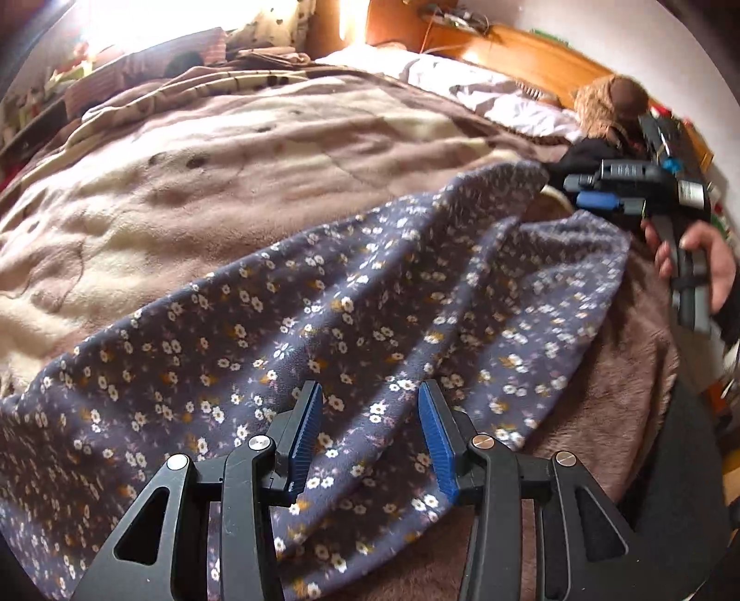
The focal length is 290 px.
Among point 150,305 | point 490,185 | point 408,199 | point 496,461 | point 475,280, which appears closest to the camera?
point 496,461

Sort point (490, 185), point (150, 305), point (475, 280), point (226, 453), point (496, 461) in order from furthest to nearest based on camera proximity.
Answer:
point (490, 185) → point (475, 280) → point (150, 305) → point (226, 453) → point (496, 461)

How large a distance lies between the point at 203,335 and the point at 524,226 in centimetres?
31.2

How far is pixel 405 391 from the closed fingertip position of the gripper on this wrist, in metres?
0.033

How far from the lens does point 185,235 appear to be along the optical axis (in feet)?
0.726

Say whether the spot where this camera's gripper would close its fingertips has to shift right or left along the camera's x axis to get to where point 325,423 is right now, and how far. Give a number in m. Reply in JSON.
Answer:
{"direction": "left", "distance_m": 0.024}

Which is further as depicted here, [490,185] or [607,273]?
[490,185]

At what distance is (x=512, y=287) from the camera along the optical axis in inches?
8.39

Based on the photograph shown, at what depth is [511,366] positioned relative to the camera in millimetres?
166

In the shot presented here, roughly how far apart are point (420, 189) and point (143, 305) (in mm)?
315

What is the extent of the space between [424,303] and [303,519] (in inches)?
6.09

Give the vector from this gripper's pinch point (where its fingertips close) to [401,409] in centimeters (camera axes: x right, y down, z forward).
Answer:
(1.8, 1.8, 1.8)

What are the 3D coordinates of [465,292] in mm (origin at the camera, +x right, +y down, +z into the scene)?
(70, -15, 201)

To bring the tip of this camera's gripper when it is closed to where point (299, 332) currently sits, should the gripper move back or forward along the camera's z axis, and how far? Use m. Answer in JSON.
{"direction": "forward", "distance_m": 0.037}

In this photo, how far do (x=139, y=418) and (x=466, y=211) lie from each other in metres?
0.309

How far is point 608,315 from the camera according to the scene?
0.642 ft

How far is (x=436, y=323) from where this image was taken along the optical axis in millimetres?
185

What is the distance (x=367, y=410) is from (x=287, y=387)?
0.045 metres

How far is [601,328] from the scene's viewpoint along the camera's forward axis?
0.186 metres

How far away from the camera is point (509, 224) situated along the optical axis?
250 mm

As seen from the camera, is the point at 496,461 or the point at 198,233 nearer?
the point at 496,461

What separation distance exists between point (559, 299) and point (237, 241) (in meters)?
0.284

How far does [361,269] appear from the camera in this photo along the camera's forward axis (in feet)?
0.665

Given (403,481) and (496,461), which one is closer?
(496,461)

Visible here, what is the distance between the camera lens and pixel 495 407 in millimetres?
151

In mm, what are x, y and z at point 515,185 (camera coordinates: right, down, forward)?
(205, -180, 333)

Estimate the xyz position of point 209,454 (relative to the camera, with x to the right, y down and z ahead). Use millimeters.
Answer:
(-87, 77, 122)
